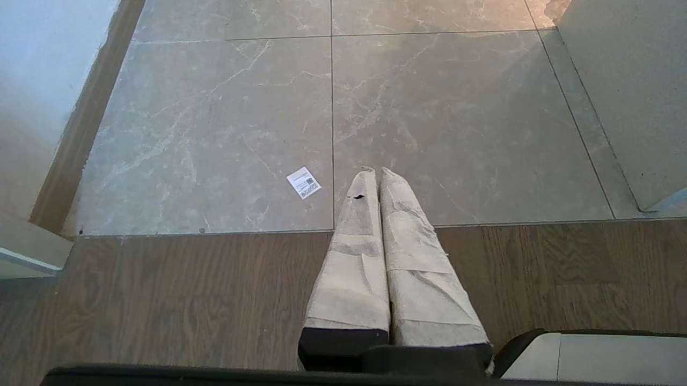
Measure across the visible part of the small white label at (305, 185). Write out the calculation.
True size ≈ 6.8 cm
Opposite edges: (296, 171), (312, 194)
Size in the image = sqrt((312 - 296)^2 + (194 - 171)^2) = 28 px
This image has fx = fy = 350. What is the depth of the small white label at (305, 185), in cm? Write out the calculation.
Distance from the camera = focal length * true size / size in the image = 350 * 6.8 / 28 = 85.0 cm
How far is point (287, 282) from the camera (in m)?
0.697
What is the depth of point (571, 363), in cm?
40.6
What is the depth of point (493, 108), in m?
0.893
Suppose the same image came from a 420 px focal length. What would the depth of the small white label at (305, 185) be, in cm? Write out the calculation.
Distance from the camera = focal length * true size / size in the image = 420 * 6.8 / 28 = 102.0 cm
